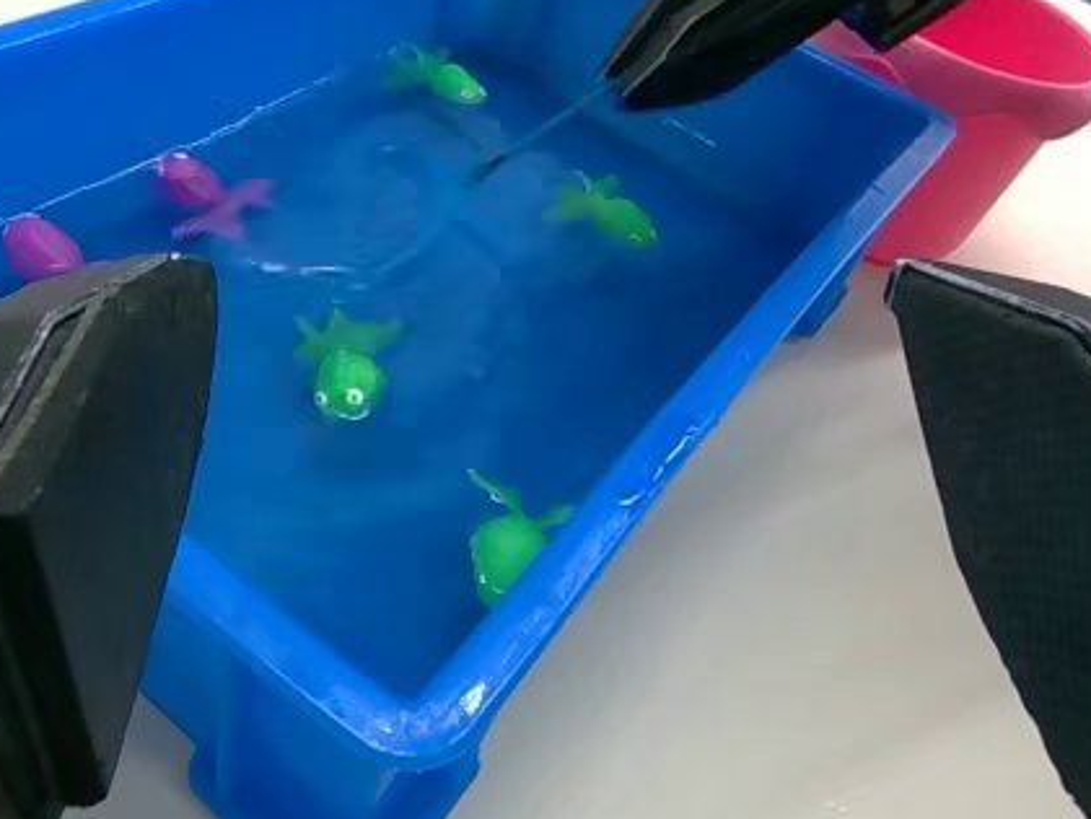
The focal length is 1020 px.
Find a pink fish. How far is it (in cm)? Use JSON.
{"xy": [42, 252], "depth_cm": 25.8}
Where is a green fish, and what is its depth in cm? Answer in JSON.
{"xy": [348, 390], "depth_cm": 26.4}
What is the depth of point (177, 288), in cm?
8.6
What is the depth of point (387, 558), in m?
0.24
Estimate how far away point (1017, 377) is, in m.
0.08
